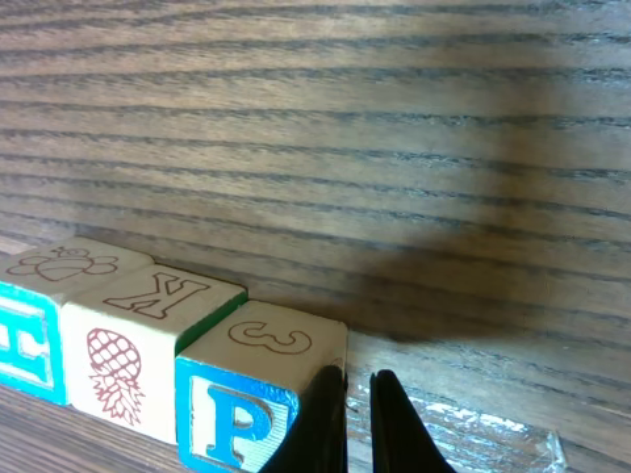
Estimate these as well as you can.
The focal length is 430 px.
Trading the positions of the blue-faced cube at [17, 288] and the wooden cube at [137, 319], which of them, the blue-faced cube at [17, 288] or the wooden cube at [137, 319], moves to the right? Answer: the blue-faced cube
If a spotlight sweeping sideways lit the blue-faced cube at [17, 288] first and then the wooden cube at [137, 319], which way was it moving, right or left? Answer: right
